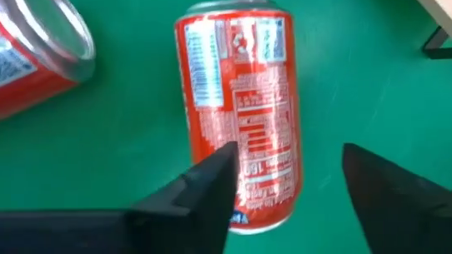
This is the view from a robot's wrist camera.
To be in line with the red can, the fingertips should slide 2.2 centimetres left.
Projected onto the approach axis, the distance from the fingertips to the red can comes to 1.3 centimetres.
